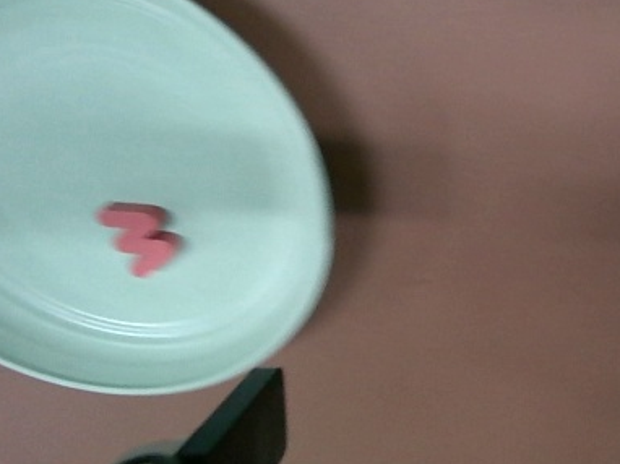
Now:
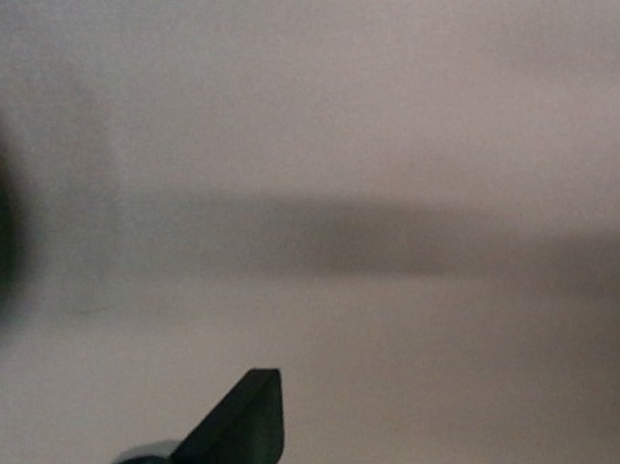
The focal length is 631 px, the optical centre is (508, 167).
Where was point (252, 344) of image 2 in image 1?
[539, 312]
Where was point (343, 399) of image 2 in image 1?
[605, 360]
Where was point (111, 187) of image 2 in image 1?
[447, 181]
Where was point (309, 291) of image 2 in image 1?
[595, 270]
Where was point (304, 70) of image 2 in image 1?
out of view
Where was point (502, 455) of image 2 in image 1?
out of view
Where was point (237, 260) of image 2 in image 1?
[540, 243]
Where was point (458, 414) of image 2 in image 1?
out of view
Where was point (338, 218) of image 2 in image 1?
out of view
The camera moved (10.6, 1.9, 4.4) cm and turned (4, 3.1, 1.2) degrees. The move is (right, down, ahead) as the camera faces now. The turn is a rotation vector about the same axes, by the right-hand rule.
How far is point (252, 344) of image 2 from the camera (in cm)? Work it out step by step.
Match in image 1: (539, 312)
Lens distortion: small
Without the rotation = (539, 312) rotated by (-4, -3.1, -1.2) degrees = (509, 359)
Parallax in x = 509 - 252 = 257 px
Pixels from centre = 509 - 508 = 1 px
Depth = (focal length · move right - pixels from centre · move ahead) / parallax = (631 · 10.6 - 1 · 4.4) / 257 = (6688.6 - 4.4) / 257 = 6684.2 / 257 = 26.0 cm
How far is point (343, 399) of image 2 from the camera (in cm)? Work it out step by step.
Match in image 1: (605, 360)
Lens distortion: small
Without the rotation = (605, 360) rotated by (-4, -3.1, -1.2) degrees = (577, 406)
Parallax in x = 577 - 343 = 234 px
Pixels from centre = 577 - 508 = 69 px
Depth = (focal length · move right - pixels from centre · move ahead) / parallax = (631 · 10.6 - 69 · 4.4) / 234 = (6688.6 - 303.6) / 234 = 6385 / 234 = 27.3 cm
